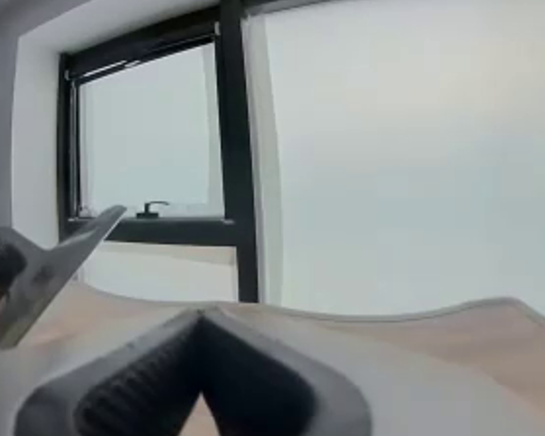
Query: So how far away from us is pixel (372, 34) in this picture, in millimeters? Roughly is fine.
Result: Looks like 939 millimetres.
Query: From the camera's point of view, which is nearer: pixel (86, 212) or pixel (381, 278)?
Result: The nearer one is pixel (381, 278).
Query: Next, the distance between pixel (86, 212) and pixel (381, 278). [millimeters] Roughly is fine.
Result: The distance is about 1268 millimetres.
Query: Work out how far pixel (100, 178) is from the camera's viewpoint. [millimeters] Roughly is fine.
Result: Estimated at 1202 millimetres.
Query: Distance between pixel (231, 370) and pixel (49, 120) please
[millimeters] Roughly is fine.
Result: ~1471 millimetres
